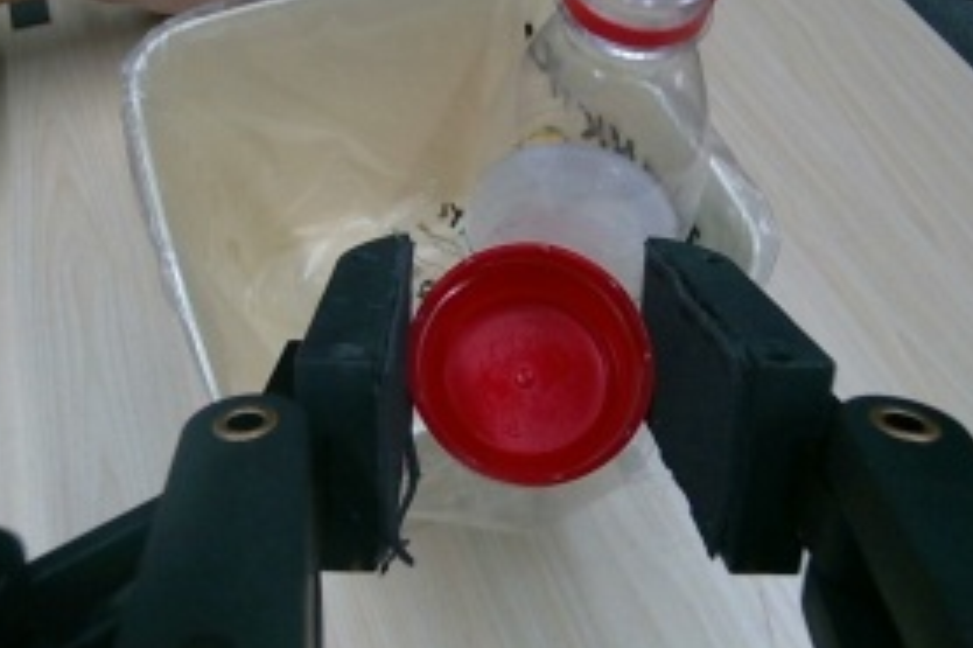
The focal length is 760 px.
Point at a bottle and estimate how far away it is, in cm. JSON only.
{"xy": [593, 183], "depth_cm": 18.4}
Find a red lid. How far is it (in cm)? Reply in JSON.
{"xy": [530, 352], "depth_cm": 9.5}
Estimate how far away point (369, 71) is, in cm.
29.4
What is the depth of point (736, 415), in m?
0.07
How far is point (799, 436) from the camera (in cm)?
7.3
